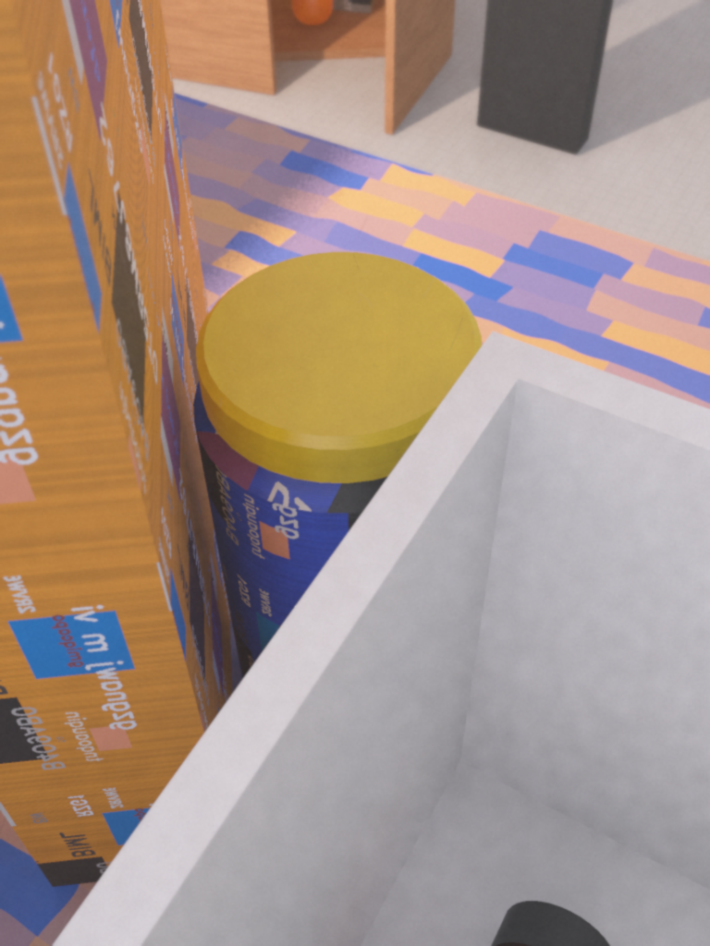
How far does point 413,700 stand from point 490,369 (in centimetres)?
7.5

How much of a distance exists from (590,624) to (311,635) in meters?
0.10

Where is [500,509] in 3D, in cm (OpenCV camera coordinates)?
(3.2, 0.8, 22.9)

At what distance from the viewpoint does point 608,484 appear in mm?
206

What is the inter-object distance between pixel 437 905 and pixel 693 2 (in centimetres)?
204.8

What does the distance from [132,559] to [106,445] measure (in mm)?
31

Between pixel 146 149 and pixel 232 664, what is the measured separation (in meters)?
0.18

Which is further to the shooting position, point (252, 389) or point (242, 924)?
point (252, 389)

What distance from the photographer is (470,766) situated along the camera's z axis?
1.067 ft

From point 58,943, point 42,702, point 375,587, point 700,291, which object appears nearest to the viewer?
point 58,943

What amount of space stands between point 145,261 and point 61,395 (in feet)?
0.21

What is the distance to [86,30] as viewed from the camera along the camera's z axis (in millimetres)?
162

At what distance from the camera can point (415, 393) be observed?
0.746 feet

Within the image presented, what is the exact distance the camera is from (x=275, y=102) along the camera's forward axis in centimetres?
175.9

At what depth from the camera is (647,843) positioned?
0.30 meters

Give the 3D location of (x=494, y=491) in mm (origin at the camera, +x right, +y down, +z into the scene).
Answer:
(29, 4, 219)

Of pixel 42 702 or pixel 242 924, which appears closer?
pixel 242 924

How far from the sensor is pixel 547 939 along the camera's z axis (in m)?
0.25

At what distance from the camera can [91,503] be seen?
17.6cm

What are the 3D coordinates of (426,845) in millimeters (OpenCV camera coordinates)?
(21, 110, 309)

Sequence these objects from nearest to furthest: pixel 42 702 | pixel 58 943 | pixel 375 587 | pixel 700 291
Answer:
pixel 58 943 < pixel 375 587 < pixel 42 702 < pixel 700 291

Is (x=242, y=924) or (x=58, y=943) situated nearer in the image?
(x=58, y=943)

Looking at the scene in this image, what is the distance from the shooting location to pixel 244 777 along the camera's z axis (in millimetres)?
148
